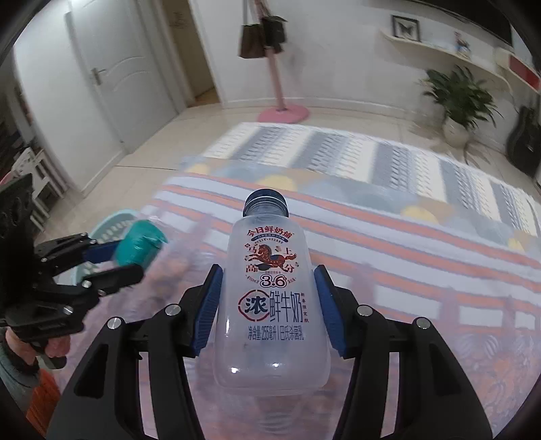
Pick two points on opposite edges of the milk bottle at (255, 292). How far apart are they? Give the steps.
Actual span ≈ 5.1 cm
Edges: (220, 292), (318, 292)
Span in the image = 318 − 220 = 98 px
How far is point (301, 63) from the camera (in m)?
1.169
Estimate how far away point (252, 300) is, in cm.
9.6
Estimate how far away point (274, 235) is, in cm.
13.2
